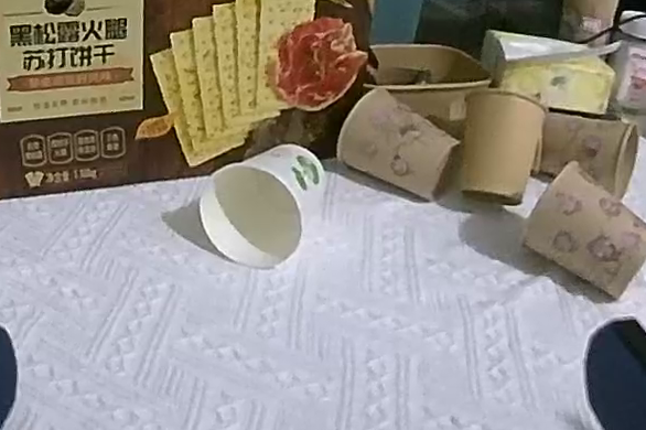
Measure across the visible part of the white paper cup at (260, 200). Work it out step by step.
True span ≈ 7.1 cm
Edges: (213, 176), (307, 224)
Span in the image = √((307 - 213)² + (224 - 176)²) = 106 px
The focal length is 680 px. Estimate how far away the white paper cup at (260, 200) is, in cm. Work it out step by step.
Depth = focal length × true span / span in the image = 680 × 7.1 / 106 = 45.5 cm
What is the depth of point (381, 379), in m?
0.354
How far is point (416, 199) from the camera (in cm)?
54.2
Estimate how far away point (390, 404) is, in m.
0.336
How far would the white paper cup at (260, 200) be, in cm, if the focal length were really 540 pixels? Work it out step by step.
Depth = focal length × true span / span in the image = 540 × 7.1 / 106 = 36.2 cm
